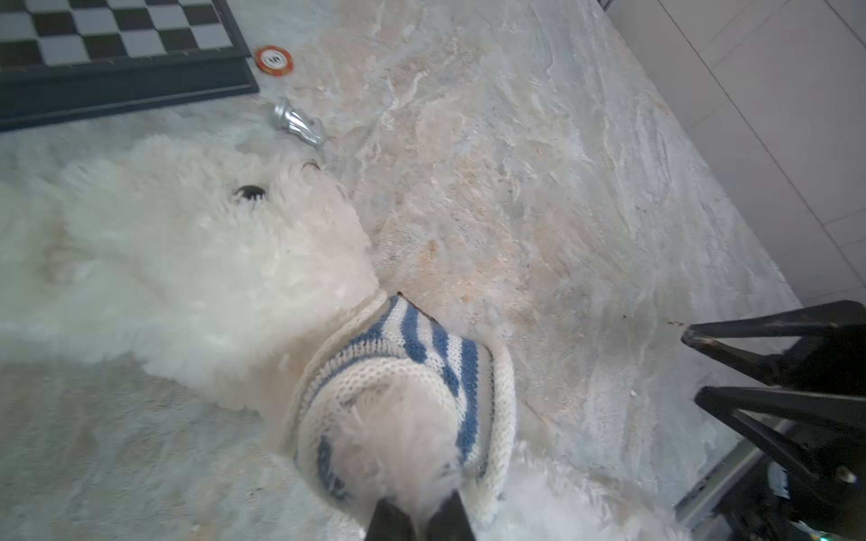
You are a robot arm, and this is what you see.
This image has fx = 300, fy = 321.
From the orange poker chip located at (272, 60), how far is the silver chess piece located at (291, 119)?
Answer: 9.8 centimetres
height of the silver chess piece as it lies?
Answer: 2.6 centimetres
